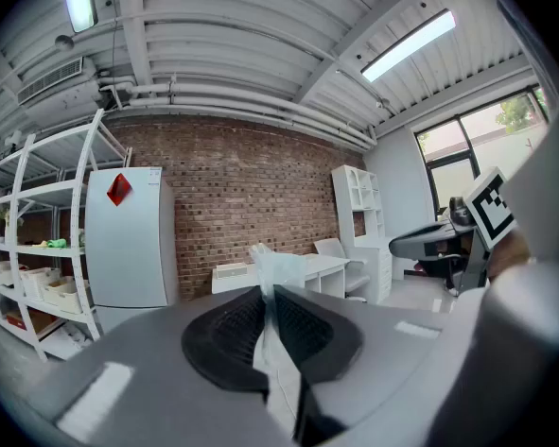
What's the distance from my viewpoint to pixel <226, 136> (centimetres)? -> About 148.7 centimetres.
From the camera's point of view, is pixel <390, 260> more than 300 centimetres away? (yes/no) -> No.
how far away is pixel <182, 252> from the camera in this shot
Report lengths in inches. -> About 47.3 inches.
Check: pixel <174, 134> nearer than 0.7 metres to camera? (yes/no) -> No.
